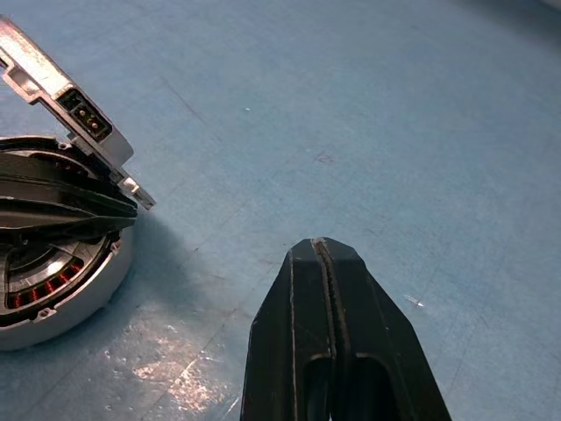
Operator: distance from camera to the lid at x=75, y=118?
Robot: 117 millimetres
Operator: What's the range from the camera to the motor housing at x=61, y=302?
Robot: 139 millimetres
Operator: hey which is further back, pixel x=505, y=368 or pixel x=521, y=139
Robot: pixel x=521, y=139
Operator: At what distance from the camera does pixel x=469, y=116 appear?
Robot: 283 millimetres
Operator: Are the camera and pixel x=417, y=153 separated by more than 100 millimetres? Write 1 for yes and 0 for no.
Robot: 1
